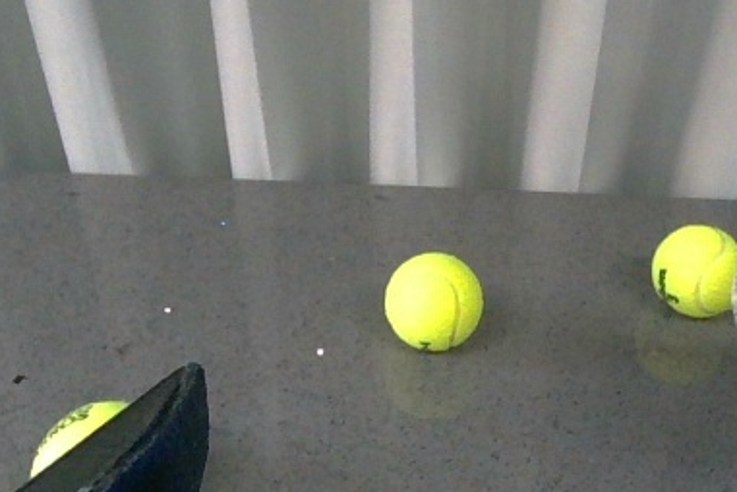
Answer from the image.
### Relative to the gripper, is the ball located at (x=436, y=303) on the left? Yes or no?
yes

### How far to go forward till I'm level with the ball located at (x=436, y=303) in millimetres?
340 mm

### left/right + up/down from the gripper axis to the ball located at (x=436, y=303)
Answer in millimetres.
15 mm left, then 223 mm down

